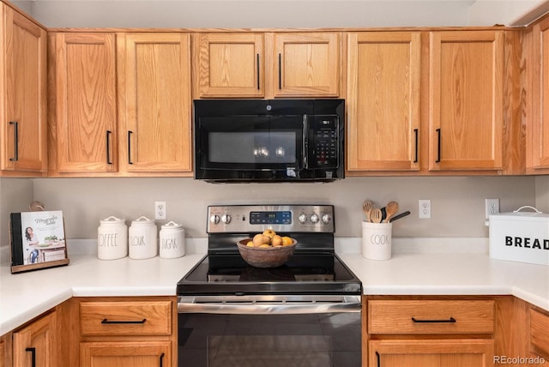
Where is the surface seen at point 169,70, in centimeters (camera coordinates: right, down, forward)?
(-55, -59, 168)

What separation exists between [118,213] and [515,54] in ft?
7.86

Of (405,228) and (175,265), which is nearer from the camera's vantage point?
(175,265)

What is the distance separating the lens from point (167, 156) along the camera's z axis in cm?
169

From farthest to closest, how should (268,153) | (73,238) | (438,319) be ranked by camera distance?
(73,238) > (268,153) > (438,319)

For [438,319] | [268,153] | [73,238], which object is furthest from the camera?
[73,238]

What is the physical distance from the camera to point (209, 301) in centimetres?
135

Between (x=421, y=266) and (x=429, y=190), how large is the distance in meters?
0.56

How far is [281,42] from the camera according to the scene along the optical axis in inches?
66.2

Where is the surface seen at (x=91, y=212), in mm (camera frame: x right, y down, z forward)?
(-1142, 179, 2018)

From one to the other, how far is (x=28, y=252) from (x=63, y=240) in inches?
6.1

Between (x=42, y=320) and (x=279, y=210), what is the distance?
3.97ft

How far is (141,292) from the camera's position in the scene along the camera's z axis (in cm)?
135

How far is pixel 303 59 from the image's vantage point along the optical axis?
168cm

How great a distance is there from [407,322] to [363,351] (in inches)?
8.6

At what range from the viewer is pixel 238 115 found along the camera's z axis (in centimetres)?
163

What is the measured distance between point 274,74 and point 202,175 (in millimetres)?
645

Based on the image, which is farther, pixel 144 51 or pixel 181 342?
pixel 144 51

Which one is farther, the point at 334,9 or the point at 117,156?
the point at 334,9

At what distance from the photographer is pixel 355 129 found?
1.68 m

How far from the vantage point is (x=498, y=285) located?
1.35m

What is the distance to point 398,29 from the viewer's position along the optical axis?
1675 mm

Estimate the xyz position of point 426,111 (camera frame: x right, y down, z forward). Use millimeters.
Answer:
(791, -372, 1682)
